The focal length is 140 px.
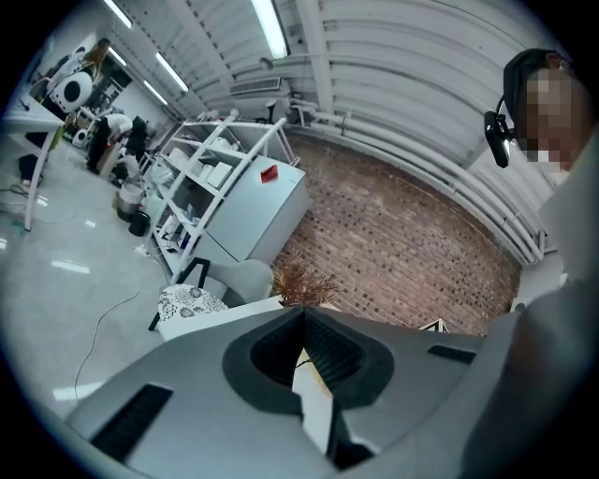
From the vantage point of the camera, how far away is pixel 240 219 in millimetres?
1057

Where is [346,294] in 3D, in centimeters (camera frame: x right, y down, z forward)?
(44.7, 57.0, 132.0)

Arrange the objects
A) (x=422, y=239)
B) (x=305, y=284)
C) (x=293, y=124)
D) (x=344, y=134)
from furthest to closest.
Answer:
(x=293, y=124) > (x=344, y=134) > (x=422, y=239) > (x=305, y=284)

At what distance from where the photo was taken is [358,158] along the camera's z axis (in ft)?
5.430

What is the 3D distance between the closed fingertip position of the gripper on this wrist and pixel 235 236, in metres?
1.063

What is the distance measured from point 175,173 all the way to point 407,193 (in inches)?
130.50

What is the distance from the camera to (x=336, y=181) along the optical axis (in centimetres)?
163.3

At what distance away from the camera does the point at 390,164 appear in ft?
5.073

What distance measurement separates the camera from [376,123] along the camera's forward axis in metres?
1.455

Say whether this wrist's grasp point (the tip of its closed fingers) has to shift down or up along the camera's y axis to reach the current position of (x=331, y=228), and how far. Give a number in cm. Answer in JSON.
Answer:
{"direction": "up", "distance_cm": 14.7}

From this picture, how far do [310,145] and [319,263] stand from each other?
1680 millimetres

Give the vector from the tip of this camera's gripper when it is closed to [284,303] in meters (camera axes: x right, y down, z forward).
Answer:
(-0.060, 0.150, 0.298)

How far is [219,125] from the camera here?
4.894 feet

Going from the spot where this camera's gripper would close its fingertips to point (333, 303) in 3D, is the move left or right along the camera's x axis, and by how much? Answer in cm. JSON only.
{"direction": "right", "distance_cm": 31.0}

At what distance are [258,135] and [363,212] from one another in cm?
149.9

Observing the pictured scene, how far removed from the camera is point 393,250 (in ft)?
4.325

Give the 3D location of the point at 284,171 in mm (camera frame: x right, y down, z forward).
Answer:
(-135, -526, 1066)

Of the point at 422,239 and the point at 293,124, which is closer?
the point at 422,239

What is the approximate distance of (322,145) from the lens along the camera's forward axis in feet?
5.979

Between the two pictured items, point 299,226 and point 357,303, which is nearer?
point 357,303

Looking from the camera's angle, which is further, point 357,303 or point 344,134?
point 344,134

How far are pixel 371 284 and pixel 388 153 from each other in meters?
1.507

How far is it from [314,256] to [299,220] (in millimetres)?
424

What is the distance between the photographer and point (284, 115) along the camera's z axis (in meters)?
1.748

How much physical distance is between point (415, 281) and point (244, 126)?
2548 millimetres

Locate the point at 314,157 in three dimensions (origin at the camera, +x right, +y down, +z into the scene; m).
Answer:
(0.167, -1.100, 1.794)

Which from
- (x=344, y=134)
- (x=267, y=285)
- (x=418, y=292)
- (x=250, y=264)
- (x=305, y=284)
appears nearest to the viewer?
(x=305, y=284)
